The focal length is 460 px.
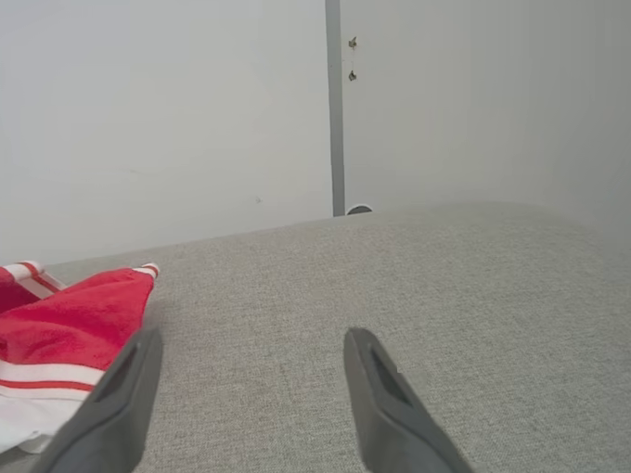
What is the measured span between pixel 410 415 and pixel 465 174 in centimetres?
68.5

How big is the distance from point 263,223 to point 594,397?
0.469 meters

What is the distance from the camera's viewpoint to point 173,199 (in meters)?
0.588

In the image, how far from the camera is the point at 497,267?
32.8cm

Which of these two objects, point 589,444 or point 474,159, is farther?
point 474,159

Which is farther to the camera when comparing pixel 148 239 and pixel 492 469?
pixel 148 239

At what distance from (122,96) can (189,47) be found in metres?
0.096

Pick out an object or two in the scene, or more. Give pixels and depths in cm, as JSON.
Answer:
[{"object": "garment", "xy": [26, 326], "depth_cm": 20.1}, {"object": "pale wall", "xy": [26, 66], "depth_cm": 49.2}]

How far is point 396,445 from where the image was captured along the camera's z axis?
78mm

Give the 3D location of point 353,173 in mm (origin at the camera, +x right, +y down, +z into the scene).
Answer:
(51, -88, 683)

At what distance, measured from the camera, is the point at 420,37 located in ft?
2.083

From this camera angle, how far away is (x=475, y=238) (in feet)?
1.225

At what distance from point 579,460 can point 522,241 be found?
208mm

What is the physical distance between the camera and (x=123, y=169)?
557 millimetres

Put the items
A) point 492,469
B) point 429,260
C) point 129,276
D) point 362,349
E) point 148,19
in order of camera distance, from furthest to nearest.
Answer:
point 148,19 → point 429,260 → point 129,276 → point 492,469 → point 362,349

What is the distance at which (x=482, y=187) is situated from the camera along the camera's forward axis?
74.0 centimetres

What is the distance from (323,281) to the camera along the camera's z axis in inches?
12.35

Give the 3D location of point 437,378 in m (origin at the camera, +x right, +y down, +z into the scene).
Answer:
(0.059, 0.070, 0.227)
